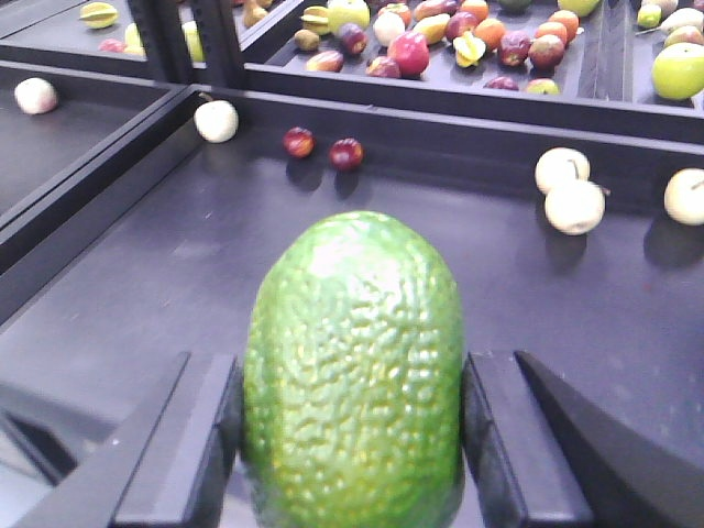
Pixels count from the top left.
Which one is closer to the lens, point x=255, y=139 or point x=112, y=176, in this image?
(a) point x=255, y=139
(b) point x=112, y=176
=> b
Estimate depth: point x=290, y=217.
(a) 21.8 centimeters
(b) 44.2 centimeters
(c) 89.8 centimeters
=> c
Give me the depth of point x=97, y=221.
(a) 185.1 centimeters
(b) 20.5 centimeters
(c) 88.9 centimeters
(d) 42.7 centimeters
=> c
